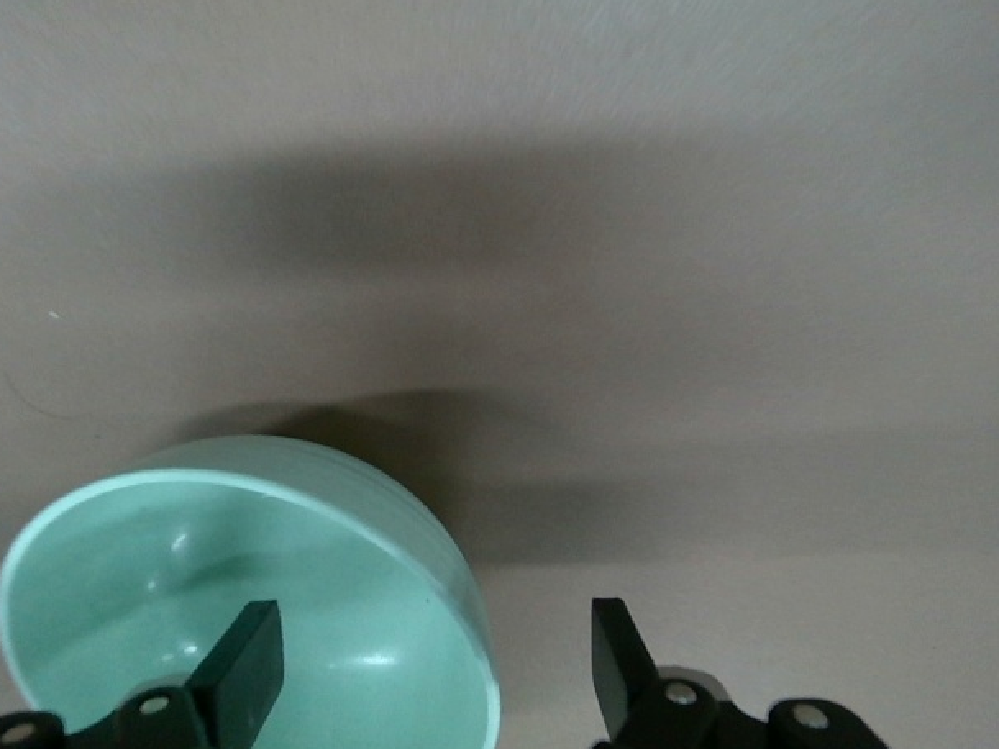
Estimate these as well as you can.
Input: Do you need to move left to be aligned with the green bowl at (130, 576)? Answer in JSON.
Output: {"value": true}
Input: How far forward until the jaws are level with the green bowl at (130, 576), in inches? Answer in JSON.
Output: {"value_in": 1.4}
